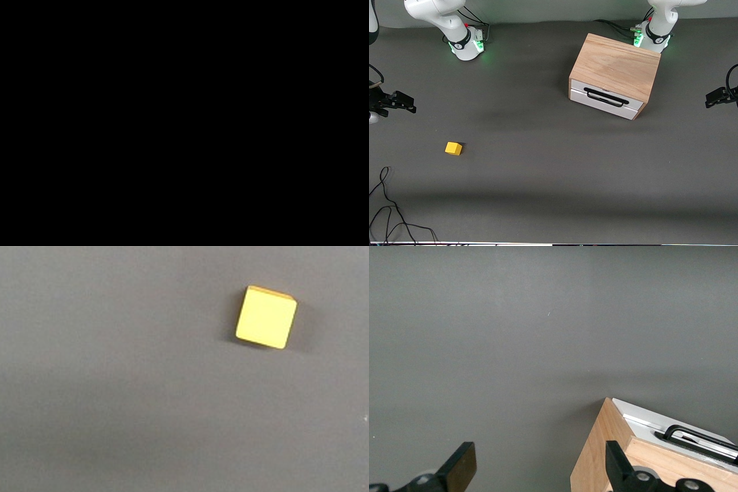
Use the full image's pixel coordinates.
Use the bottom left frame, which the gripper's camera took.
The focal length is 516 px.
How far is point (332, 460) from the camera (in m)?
0.59
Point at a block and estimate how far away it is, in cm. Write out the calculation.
Location: (268, 317)
Endpoints: (259, 345), (273, 291)
Size in pixels = sqrt((273 - 259)^2 + (345 - 291)^2) = 56 px
Actual size ≈ 5.5 cm
Distance from the camera = focal length * actual size / size in pixels = 516 * 5.5 / 56 = 50.7 cm
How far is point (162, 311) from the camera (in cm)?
56.4
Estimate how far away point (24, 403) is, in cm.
59.0
